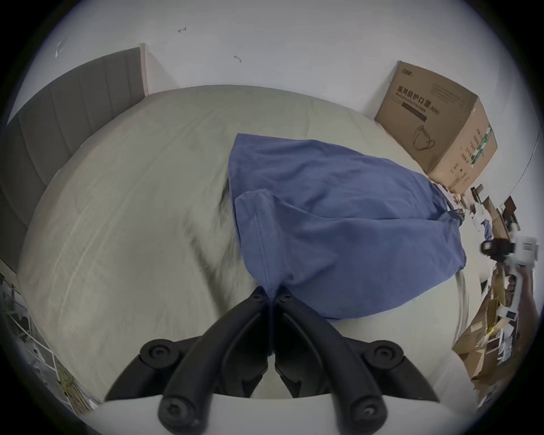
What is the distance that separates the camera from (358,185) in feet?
0.872

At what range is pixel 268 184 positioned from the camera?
23.0cm

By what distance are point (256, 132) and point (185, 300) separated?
0.346 metres

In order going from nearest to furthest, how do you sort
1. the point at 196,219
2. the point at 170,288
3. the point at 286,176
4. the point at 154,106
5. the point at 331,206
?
the point at 170,288
the point at 196,219
the point at 331,206
the point at 286,176
the point at 154,106

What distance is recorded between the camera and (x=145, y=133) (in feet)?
0.968

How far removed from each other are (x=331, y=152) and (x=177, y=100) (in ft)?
2.103

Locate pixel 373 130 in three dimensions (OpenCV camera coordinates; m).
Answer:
(0.470, -0.410, 0.584)

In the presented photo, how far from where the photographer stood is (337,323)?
141 mm

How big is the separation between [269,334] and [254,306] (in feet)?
0.082

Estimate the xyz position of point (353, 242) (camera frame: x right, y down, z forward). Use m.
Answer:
(0.102, 0.031, 0.184)

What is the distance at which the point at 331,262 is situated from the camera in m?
0.168

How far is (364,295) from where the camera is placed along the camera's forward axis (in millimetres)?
155

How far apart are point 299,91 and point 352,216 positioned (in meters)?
0.897

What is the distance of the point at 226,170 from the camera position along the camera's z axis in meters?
0.242

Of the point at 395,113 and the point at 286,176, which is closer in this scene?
the point at 286,176

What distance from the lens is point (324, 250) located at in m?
0.175

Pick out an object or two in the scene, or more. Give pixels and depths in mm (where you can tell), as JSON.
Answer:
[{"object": "box", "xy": [435, 124]}, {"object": "shirt", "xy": [338, 220], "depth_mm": 194}]

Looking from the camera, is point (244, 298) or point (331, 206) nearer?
point (244, 298)
